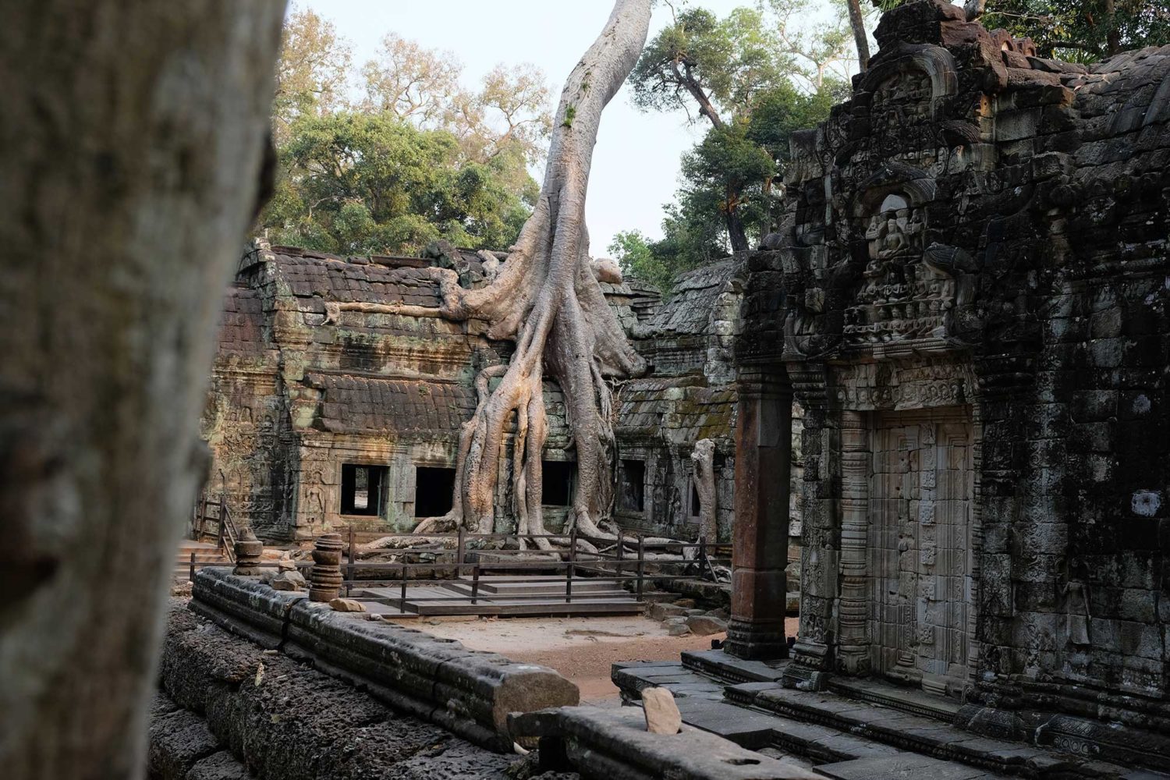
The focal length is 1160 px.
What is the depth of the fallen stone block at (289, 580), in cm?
1144.5
